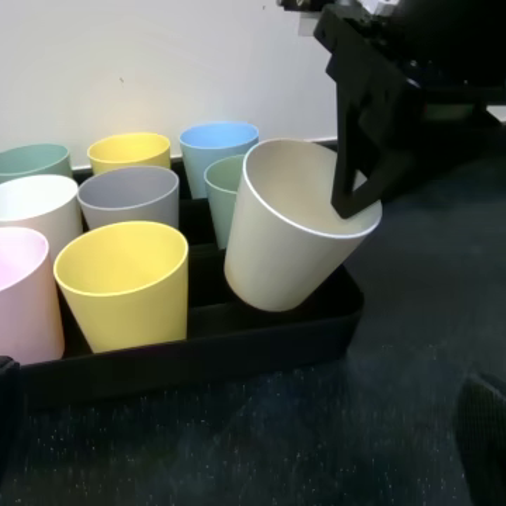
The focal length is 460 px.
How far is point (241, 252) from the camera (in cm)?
24.5
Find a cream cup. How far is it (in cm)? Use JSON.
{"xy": [284, 231], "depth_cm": 21.1}
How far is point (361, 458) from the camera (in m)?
0.237
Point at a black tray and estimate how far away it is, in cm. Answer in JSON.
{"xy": [239, 345], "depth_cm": 26.6}
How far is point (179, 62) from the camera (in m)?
0.445
